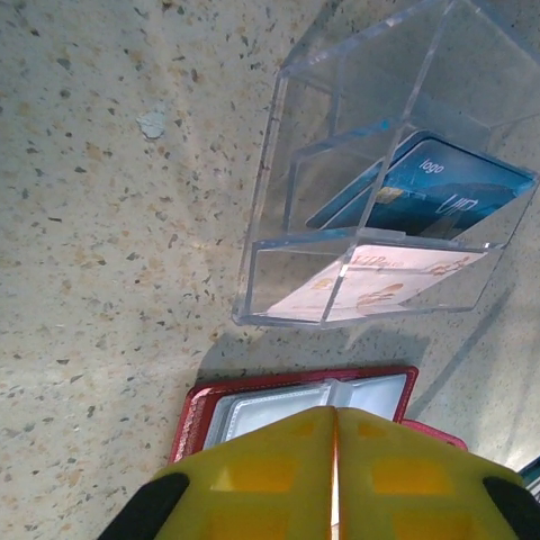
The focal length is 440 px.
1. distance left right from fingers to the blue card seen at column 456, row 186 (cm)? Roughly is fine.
4 centimeters to the right
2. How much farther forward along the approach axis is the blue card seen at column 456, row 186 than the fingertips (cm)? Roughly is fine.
9 centimeters
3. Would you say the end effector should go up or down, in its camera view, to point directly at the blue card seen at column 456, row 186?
Up
